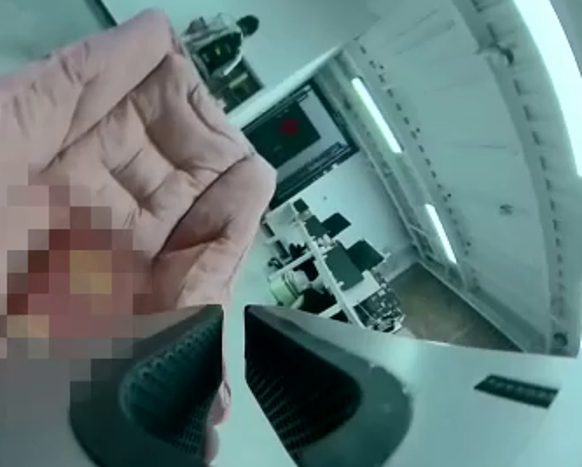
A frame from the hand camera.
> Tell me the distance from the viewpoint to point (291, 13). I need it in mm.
2261 millimeters
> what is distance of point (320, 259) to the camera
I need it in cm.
310.8 centimeters
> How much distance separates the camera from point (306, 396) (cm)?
8.8 centimeters
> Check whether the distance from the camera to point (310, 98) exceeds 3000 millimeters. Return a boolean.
true
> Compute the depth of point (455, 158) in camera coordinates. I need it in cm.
313.8 centimeters
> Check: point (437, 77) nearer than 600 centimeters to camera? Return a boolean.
true
